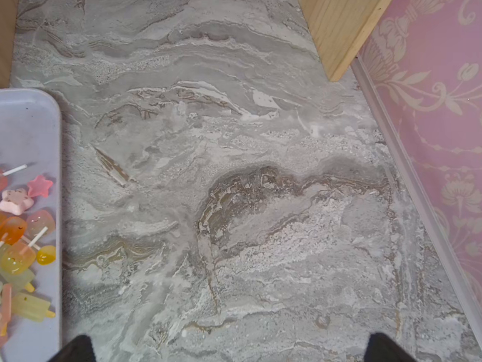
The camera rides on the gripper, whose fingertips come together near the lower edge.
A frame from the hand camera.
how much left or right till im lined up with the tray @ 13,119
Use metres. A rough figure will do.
It's 0.22 m left.
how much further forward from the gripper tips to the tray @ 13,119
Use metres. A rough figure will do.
0.22 m ahead.
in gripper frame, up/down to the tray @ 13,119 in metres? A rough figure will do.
Moving 0.02 m up aligns it.
